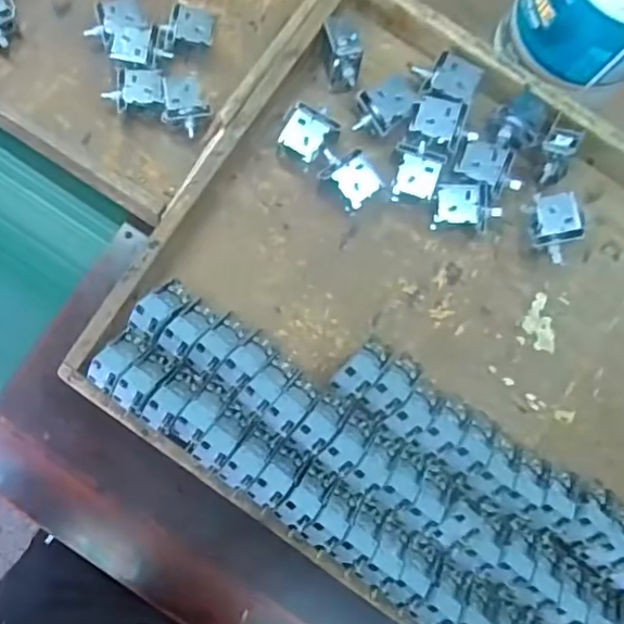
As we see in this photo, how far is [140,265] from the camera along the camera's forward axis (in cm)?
46.9

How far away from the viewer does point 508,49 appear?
566 millimetres

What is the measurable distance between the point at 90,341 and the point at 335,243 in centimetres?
21.1

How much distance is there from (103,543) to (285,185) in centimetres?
32.8

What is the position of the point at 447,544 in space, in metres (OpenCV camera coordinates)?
(0.094, 0.169, 0.443)

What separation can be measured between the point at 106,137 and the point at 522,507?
44.3cm

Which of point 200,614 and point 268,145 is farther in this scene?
point 268,145

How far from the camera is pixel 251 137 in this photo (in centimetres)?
52.4

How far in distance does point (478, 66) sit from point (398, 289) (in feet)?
0.575

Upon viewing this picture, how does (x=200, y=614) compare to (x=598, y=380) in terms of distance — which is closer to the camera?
(x=200, y=614)

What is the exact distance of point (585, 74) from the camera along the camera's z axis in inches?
21.32

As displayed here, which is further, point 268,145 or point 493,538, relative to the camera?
point 268,145

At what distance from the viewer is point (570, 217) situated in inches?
20.37

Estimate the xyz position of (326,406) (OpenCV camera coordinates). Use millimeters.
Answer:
(7, 74, 465)

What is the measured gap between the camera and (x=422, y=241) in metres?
0.525

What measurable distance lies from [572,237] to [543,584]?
0.259 meters

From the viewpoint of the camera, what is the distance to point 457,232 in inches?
20.66

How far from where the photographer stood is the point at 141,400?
16.68 inches

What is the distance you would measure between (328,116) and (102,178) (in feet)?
0.608

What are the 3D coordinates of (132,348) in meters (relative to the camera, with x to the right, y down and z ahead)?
(-0.138, 0.029, 0.449)

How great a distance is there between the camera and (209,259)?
1.640 feet
